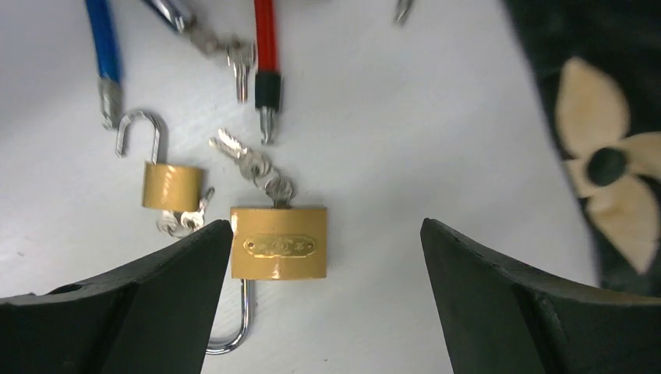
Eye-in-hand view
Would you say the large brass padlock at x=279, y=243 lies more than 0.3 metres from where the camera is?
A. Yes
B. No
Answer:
B.
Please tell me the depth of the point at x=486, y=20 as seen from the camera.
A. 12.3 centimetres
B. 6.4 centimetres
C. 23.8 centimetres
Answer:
C.
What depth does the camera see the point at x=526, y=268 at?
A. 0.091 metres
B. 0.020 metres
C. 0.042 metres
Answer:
A.
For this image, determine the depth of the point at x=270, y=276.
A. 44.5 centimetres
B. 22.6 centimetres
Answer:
B.
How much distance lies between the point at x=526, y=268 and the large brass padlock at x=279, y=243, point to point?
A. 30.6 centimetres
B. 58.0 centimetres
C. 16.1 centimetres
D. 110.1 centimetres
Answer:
C.
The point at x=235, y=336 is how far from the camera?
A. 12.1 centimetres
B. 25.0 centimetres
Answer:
B.
